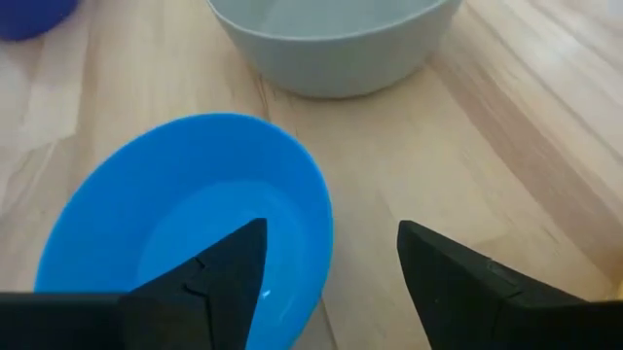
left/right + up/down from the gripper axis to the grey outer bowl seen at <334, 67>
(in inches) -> 0.1 inches right, 2.0 inches up.
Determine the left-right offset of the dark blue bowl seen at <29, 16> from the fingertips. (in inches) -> 10.4 inches left.
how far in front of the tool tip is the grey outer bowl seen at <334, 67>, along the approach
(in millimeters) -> Approx. 74 millimeters.
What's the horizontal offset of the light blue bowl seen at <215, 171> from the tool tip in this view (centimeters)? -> 6.2 centimeters left.
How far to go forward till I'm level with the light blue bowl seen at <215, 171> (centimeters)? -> Approx. 6.8 centimeters.
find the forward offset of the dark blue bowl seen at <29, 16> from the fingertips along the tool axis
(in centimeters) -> Approx. 22.1 centimeters.
